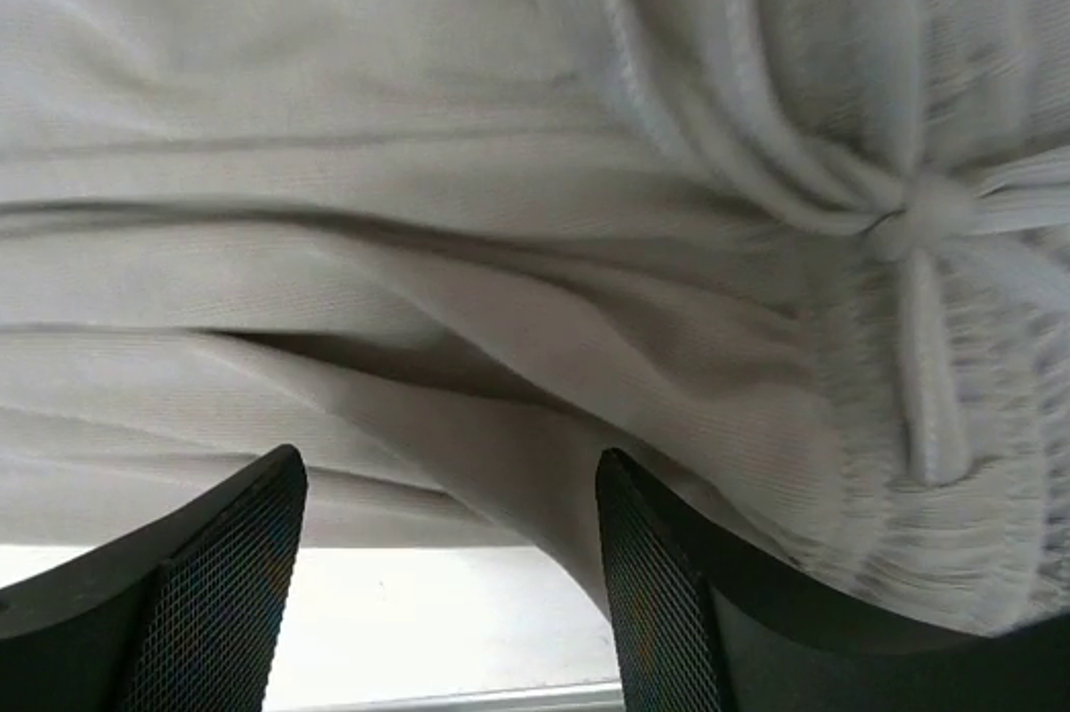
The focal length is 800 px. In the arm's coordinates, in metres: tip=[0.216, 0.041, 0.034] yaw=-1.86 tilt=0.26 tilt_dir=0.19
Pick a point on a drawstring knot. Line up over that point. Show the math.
Drawstring knot: at (911, 217)
Spot straight below the gripper: (457, 419)
Gap right in the image ≈ 0.071 m
Gap up in the image ≈ 0.049 m
Image right, in the arm's axes = (cos(yaw), sin(yaw)) = (cos(-1.86), sin(-1.86)) = (-0.285, -0.958)
Image up, in the arm's axes = (-sin(yaw), cos(yaw)) = (0.958, -0.285)
Move = gap right * image right + gap up * image up = 0.071 * (-0.285, -0.958) + 0.049 * (0.958, -0.285) = (0.027, -0.082) m
Target = tip + move = (0.216, 0.041) + (0.027, -0.082) = (0.243, -0.041) m
Length of the move = sqrt(0.027^2 + (-0.082)^2) = 0.086 m
Lined up to begin with (within 0.02 m)? 0.086 >= 0.02, so no
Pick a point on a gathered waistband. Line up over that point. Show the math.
Gathered waistband: at (1013, 412)
Spot straight below the gripper: (457, 419)
Gap right in the image ≈ 0.099 m
Gap up in the image ≈ 0.015 m
Image right, in the arm's axes = (cos(yaw), sin(yaw)) = (cos(-1.86), sin(-1.86)) = (-0.285, -0.958)
Image up, in the arm's axes = (-sin(yaw), cos(yaw)) = (0.958, -0.285)
Move = gap right * image right + gap up * image up = 0.099 * (-0.285, -0.958) + 0.015 * (0.958, -0.285) = (-0.014, -0.099) m
Target = tip + move = (0.216, 0.041) + (-0.014, -0.099) = (0.202, -0.058) m
Length of the move = sqrt((-0.014)^2 + (-0.099)^2) = 0.100 m
Lined up to begin with (within 0.02 m)? 0.100 >= 0.02, so no
